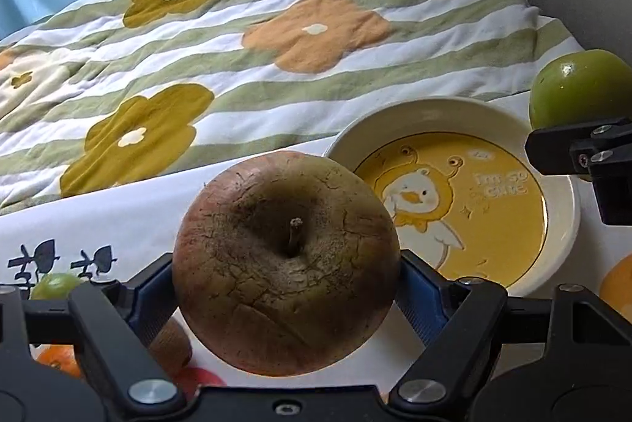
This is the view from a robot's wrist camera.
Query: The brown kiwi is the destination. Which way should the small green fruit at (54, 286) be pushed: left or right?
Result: right
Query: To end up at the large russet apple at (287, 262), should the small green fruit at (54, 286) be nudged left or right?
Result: right
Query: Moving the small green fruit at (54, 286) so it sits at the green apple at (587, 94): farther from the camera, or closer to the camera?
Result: closer
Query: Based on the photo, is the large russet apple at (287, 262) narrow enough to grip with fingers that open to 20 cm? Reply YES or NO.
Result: YES
